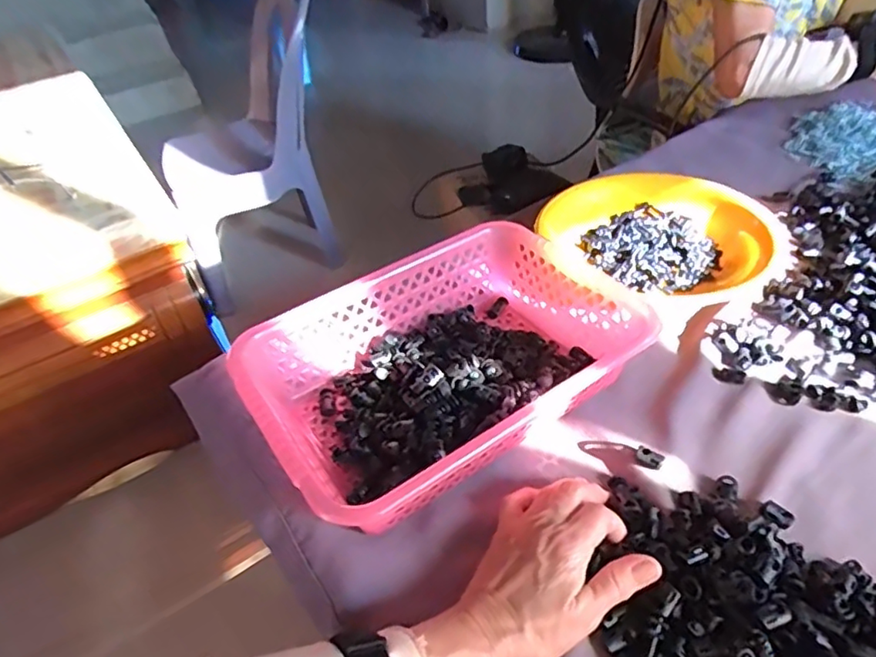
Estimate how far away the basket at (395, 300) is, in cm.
49.4
